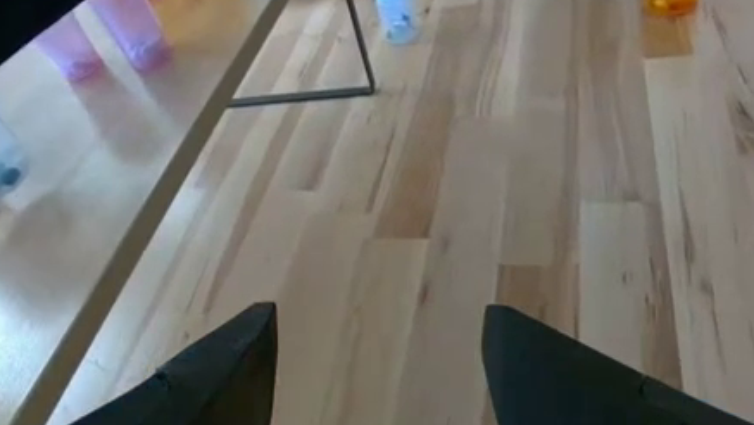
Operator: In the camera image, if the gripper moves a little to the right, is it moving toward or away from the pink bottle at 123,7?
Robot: Away from
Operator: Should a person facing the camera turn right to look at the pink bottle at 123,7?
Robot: Yes
